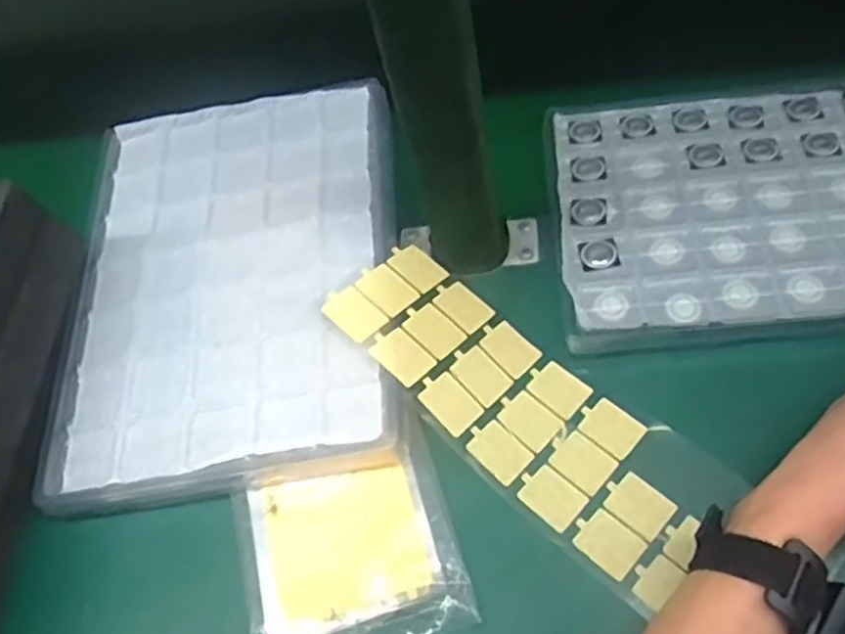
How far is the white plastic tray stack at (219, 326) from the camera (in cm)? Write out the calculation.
Edges: (214, 106), (211, 494)
Physical size ≈ 27.3 cm
Size in the image = sqrt((214 - 211)^2 + (494 - 106)^2) = 388 px
Focal length ≈ 710 px
Depth = focal length * physical size / size in the image = 710 * 27.3 / 388 = 50.0 cm
